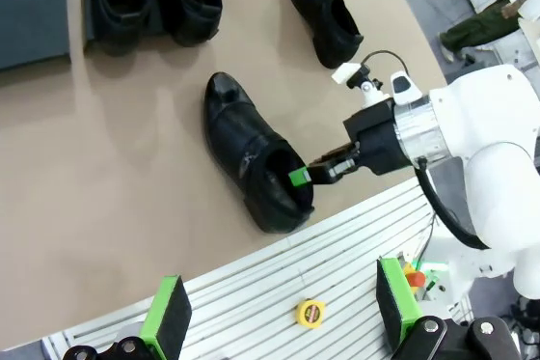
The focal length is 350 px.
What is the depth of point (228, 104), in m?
0.521
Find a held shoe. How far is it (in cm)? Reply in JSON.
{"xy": [252, 156], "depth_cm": 48.0}
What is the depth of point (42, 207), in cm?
41.1
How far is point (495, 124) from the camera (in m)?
0.346
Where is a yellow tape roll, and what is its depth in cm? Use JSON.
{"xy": [307, 312], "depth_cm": 69.8}
